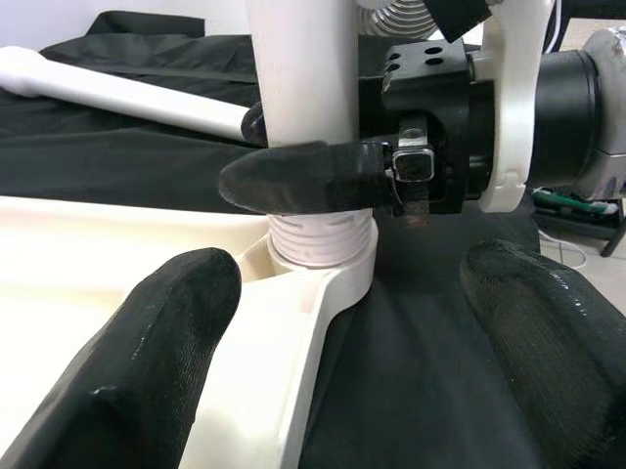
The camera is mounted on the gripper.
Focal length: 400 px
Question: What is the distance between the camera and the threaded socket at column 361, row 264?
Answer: 0.182 metres

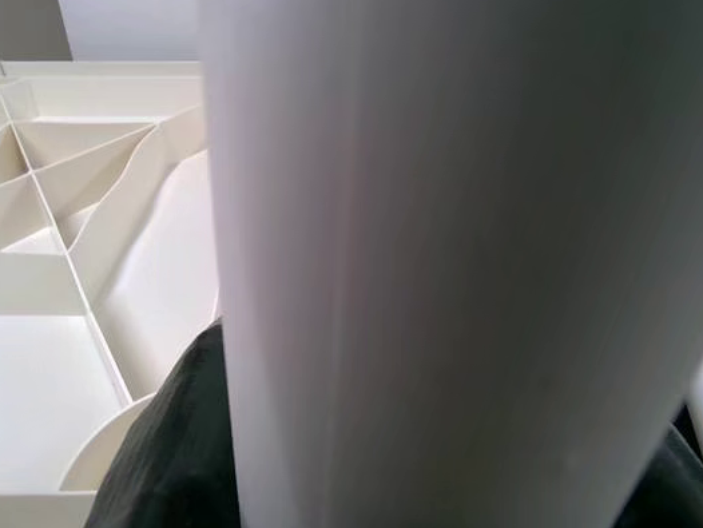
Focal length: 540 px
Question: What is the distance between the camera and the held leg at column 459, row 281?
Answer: 0.048 metres

